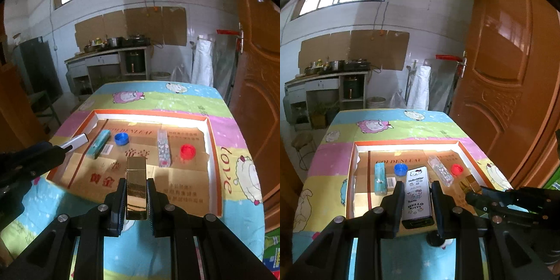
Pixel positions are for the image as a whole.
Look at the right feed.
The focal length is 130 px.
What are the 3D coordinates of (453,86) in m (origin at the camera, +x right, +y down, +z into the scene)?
(0.315, -0.504, 1.151)

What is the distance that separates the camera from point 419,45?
1.679 meters

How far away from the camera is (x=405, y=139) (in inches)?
15.95

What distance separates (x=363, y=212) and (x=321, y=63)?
7.195 ft

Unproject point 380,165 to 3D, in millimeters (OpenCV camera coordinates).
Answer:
(-84, 54, 269)

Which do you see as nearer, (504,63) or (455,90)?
(504,63)

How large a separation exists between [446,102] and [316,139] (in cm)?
156.5

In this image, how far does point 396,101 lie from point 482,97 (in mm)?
840

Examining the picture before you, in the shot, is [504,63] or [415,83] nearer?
[504,63]

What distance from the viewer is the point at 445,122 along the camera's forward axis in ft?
1.912

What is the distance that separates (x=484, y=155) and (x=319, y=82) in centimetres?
172.5

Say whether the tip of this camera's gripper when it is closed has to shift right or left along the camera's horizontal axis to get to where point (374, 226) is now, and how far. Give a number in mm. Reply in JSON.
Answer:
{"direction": "left", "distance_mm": 23}

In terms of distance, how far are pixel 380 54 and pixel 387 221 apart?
6.899ft

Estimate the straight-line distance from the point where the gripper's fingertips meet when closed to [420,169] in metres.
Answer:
0.023

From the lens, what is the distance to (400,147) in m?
0.345

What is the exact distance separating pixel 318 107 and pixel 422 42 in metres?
1.803

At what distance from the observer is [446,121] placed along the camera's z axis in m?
0.596

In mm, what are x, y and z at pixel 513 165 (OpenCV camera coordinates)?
(467, 119, 532)

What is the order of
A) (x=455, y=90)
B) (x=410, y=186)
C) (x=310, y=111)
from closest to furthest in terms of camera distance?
1. (x=410, y=186)
2. (x=455, y=90)
3. (x=310, y=111)

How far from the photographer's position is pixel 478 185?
0.162 m

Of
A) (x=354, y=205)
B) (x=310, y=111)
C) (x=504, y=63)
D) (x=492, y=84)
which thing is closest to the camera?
(x=354, y=205)

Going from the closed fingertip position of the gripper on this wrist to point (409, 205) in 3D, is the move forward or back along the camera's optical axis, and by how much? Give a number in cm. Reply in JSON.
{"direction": "back", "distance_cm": 2.5}

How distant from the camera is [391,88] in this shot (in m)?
1.910

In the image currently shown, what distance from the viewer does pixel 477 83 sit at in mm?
804

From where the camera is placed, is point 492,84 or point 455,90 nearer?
point 492,84

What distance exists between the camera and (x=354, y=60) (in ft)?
4.058

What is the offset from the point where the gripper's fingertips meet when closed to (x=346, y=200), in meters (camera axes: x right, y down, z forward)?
(-0.116, 0.048, 0.043)
